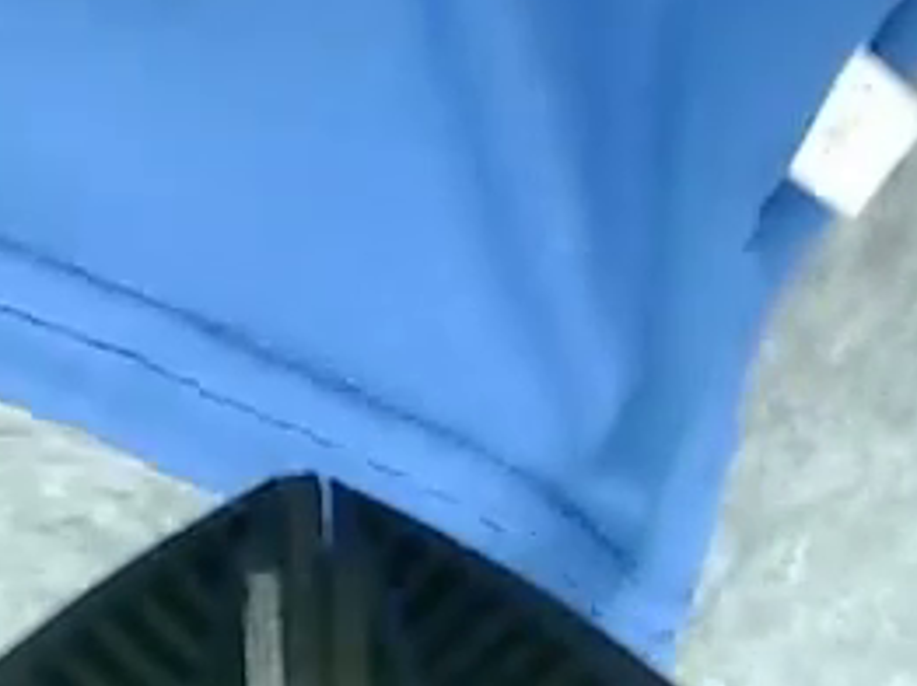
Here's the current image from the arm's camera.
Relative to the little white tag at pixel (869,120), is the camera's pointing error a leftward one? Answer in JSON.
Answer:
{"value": "yes"}
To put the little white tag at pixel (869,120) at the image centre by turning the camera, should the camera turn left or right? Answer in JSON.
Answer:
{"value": "right"}
